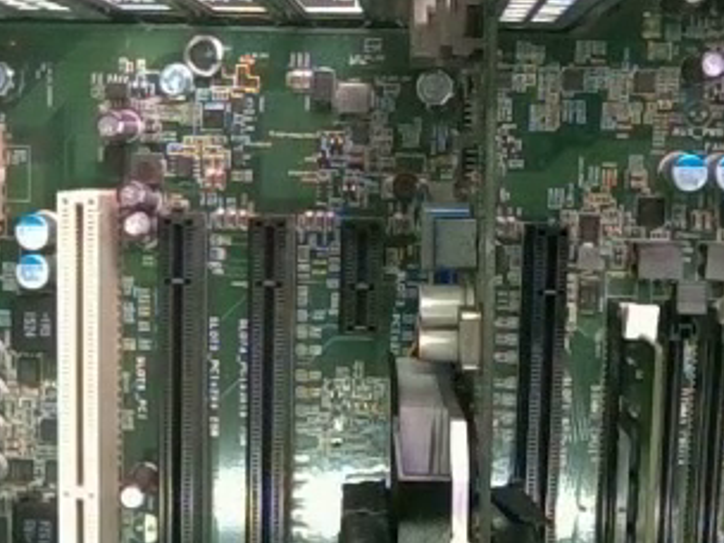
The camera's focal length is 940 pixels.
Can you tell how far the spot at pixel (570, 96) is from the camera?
~8.1 inches

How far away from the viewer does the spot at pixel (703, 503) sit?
~8.5 inches

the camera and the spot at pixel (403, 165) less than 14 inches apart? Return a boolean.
True

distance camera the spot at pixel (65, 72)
~8.4 inches

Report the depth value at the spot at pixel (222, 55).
~8.3 inches

